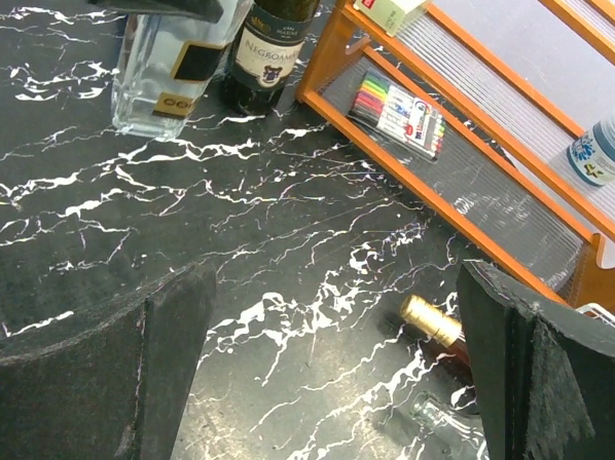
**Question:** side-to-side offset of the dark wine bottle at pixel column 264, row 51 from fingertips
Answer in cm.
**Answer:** 9.0 cm to the left, approximately.

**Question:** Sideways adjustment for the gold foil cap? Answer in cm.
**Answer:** It's 7.0 cm to the right.

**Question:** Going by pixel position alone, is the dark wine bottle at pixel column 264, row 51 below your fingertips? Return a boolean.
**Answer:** False.

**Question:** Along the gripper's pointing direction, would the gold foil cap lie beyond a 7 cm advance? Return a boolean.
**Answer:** true

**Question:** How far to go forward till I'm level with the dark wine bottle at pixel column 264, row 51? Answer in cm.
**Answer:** About 36.2 cm, forward only.

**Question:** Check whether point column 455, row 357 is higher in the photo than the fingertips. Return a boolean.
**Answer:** False.

